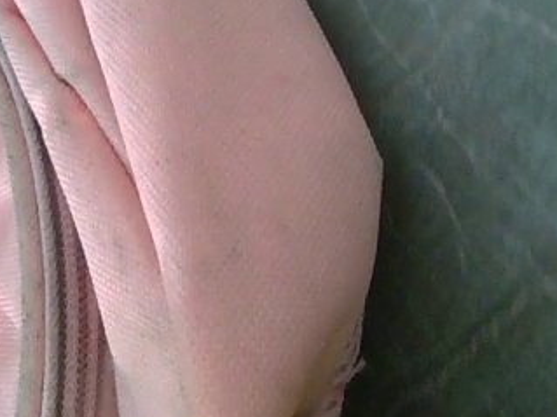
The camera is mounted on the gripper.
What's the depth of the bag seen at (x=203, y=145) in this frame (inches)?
Roughly 3.2 inches from the viewpoint.

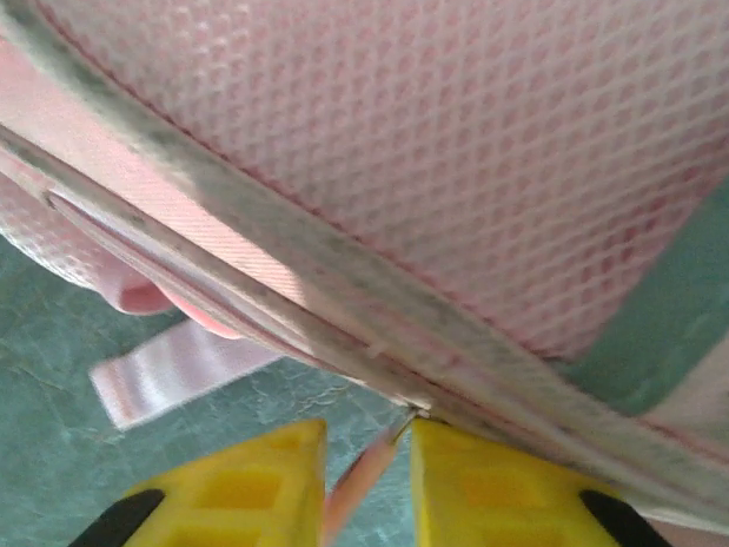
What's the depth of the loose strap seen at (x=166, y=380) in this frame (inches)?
Roughly 6.8 inches from the viewpoint.

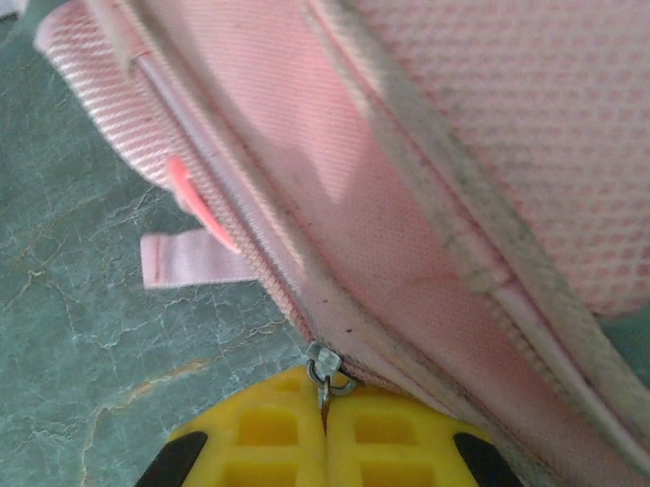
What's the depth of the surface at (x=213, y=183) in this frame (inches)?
Roughly 4.0 inches from the viewpoint.

